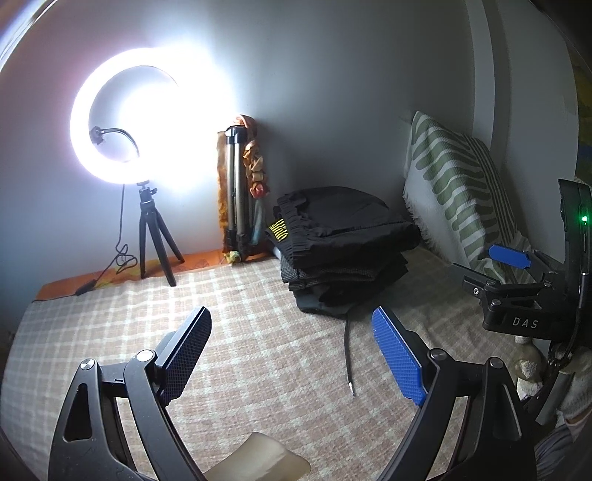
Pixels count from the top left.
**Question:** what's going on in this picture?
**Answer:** a robot gripper reaches over a checkered cloth with a pile of black fabric on it, next to a glowing ring light, a folded tripod and a striped pillow.

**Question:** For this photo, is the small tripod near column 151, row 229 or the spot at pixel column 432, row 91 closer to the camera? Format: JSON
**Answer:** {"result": "small tripod near column 151, row 229"}

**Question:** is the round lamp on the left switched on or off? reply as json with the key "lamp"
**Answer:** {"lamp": "on"}

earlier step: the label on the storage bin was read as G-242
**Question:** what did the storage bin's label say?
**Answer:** the bin's label said G-242.

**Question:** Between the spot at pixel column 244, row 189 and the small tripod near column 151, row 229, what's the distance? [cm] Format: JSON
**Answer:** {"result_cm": 20.5}

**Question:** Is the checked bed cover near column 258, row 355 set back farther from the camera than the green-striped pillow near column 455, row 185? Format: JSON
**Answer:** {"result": false}

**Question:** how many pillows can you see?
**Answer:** just one

